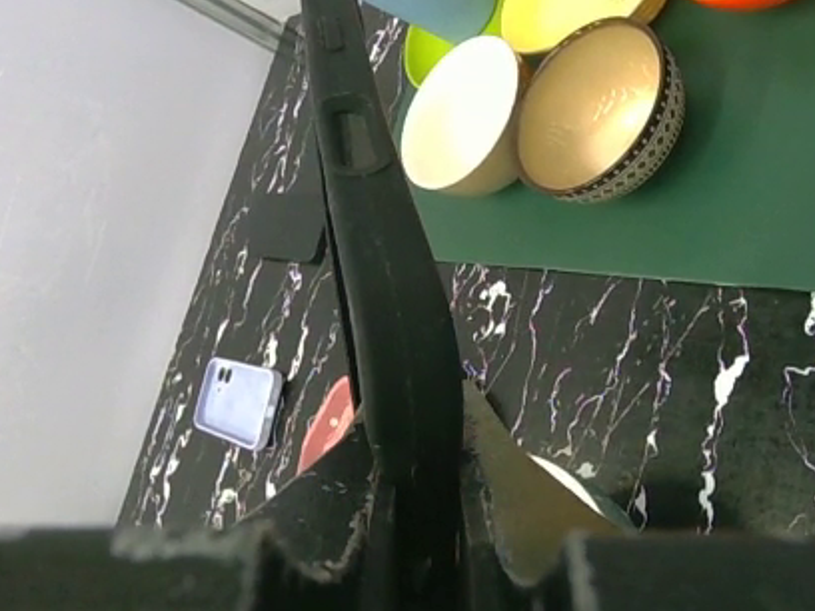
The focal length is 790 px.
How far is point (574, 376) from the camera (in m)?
0.48
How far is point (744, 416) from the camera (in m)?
0.39
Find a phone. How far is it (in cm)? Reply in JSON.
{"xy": [240, 394], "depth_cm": 77.8}
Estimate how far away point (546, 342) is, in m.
0.51
